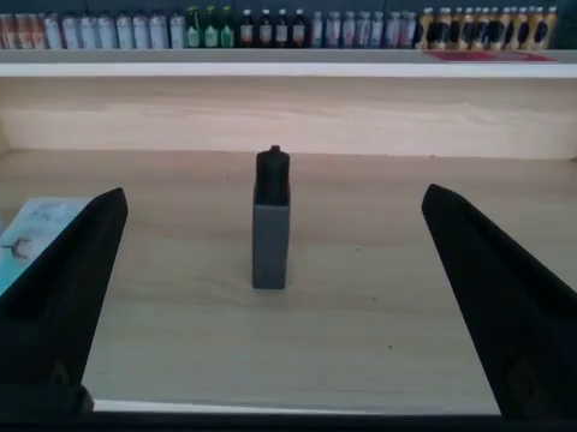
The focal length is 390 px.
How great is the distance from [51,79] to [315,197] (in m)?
0.499

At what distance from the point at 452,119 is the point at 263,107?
1.025ft

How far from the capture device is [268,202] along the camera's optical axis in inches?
13.59

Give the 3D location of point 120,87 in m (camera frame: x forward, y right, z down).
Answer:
(0.655, -0.291, -0.224)

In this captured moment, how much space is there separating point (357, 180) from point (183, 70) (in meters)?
0.303

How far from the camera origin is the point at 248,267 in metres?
0.434

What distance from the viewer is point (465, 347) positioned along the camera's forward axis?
359mm

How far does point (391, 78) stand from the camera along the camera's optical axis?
0.640 m

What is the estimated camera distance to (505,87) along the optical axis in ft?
2.115

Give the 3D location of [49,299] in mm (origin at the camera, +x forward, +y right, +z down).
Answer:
(75, -49, 17)

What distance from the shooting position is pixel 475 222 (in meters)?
0.105

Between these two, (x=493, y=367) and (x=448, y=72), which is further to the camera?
(x=448, y=72)

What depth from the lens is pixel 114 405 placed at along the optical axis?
0.288m

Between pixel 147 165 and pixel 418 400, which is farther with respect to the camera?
pixel 147 165

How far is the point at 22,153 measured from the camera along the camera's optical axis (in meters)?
0.660

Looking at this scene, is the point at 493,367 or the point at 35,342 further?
the point at 493,367

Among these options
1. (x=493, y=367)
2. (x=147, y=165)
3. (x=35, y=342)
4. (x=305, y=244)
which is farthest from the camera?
(x=147, y=165)

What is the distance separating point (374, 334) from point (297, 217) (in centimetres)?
20.0

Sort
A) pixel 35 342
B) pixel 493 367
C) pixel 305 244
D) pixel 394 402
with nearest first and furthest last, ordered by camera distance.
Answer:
pixel 35 342
pixel 493 367
pixel 394 402
pixel 305 244

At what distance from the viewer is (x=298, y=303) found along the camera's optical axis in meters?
0.392

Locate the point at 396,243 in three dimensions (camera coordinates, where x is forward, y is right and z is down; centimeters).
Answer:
(48.5, 12.7, 3.3)

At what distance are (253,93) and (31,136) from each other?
16.44 inches

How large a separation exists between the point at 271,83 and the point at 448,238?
58.6 cm
